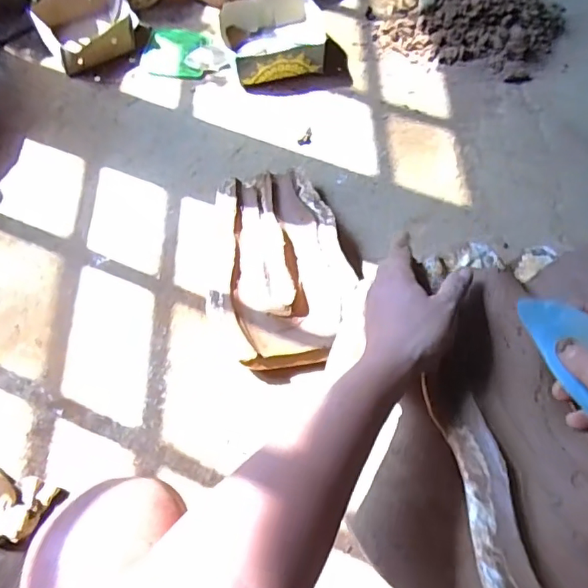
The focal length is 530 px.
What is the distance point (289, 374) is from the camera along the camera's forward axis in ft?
2.636

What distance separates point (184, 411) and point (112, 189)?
1.437 ft

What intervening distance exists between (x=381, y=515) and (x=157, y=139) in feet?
2.668

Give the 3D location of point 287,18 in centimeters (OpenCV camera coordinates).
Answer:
(-1.3, -58.2, 111.3)

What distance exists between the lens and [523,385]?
469mm

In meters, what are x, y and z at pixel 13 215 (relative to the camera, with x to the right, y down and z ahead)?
(-0.498, -0.139, 0.935)

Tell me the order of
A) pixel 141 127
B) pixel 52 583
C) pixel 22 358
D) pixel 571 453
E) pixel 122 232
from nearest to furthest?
pixel 52 583, pixel 571 453, pixel 22 358, pixel 122 232, pixel 141 127

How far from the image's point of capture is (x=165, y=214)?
943 mm

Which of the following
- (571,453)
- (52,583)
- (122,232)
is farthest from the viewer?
(122,232)

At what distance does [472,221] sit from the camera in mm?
927

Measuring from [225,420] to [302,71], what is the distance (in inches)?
27.25

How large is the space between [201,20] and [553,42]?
0.755 m

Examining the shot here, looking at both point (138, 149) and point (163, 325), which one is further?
point (138, 149)

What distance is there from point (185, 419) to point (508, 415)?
480 millimetres

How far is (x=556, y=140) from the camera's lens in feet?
3.295

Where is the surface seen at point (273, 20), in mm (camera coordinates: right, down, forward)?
(-44, -579, 1113)

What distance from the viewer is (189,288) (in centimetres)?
86.3

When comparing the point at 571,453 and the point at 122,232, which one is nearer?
the point at 571,453

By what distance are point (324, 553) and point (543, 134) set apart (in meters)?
0.942

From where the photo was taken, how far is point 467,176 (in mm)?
969

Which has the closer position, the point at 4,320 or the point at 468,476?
the point at 468,476

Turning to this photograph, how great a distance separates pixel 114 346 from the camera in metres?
0.832

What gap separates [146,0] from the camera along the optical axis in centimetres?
114.0
